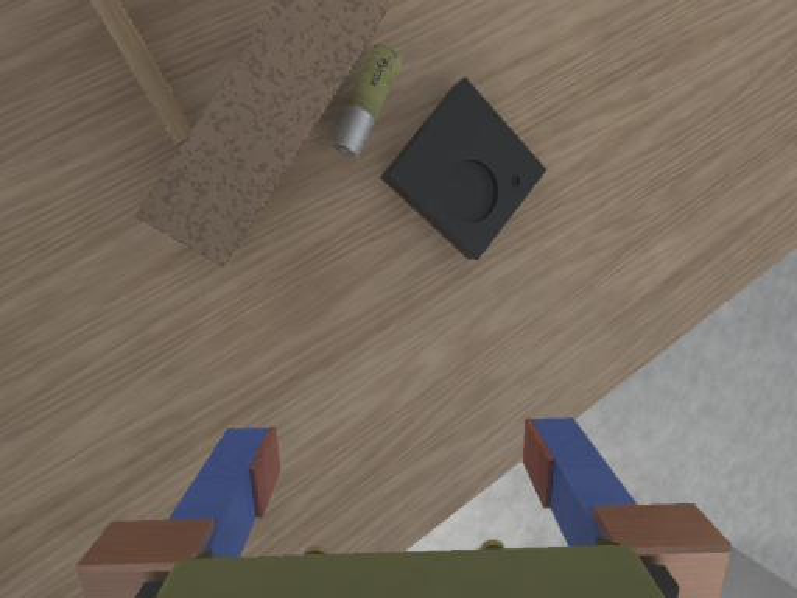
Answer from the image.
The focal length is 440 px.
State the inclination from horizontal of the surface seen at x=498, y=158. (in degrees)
0°
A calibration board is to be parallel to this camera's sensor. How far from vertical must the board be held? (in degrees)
70°
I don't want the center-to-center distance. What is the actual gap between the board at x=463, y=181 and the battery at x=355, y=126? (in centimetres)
2 cm
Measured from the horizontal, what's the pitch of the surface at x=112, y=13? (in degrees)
0°
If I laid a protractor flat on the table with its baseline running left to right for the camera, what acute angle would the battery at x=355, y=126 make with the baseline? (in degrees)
63°
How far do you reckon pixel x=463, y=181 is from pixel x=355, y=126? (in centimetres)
9 cm
